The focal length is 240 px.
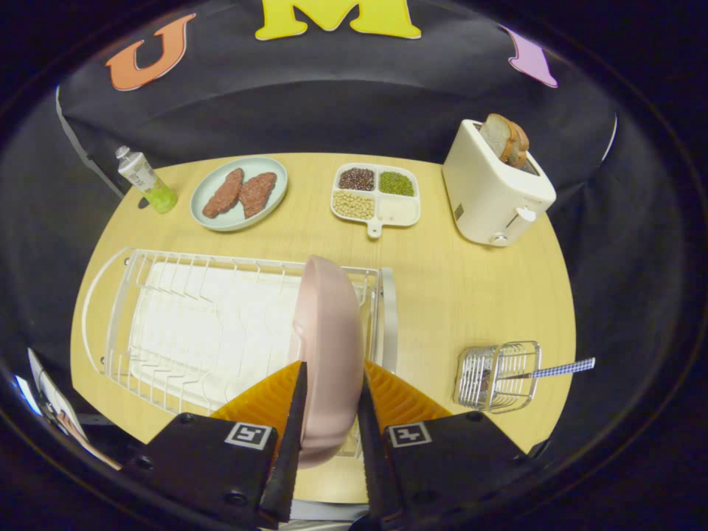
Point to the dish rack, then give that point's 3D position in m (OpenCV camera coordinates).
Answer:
(177, 332), at (-0.272, 0.119, 0.280)

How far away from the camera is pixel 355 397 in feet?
0.32

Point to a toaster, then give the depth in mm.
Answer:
[495, 188], 284 mm

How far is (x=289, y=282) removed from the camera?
342 mm

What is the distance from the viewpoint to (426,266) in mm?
390

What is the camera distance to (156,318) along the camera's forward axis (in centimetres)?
28.4

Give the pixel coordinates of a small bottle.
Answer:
(147,179)

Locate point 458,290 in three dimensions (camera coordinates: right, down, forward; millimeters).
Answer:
(176, 47, 371)

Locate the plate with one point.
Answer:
(328, 346)

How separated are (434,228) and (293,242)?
0.26 meters

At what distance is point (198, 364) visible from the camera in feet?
0.85

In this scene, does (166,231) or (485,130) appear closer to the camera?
(485,130)

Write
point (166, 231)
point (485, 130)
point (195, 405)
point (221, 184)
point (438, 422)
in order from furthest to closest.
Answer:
point (221, 184) > point (166, 231) > point (485, 130) > point (195, 405) > point (438, 422)

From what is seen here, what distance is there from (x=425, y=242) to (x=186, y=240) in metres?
0.45

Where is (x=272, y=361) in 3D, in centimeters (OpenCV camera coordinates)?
(-10.8, 15.0, 28.4)

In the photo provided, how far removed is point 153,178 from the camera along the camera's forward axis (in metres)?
0.30

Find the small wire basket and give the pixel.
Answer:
(496, 376)

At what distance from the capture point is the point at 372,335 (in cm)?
30.8

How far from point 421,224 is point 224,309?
37.8 cm

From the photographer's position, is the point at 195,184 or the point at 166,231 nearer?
the point at 166,231

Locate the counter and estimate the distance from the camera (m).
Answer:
[464, 295], 0.367 m

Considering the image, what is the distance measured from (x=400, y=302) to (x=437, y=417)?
0.930 ft

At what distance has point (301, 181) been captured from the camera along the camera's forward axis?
1.524 feet
